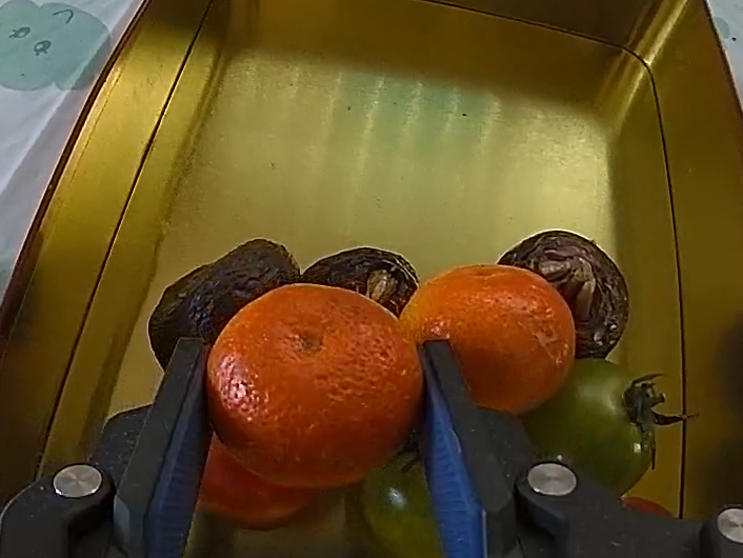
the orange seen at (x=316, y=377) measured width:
3.5 cm
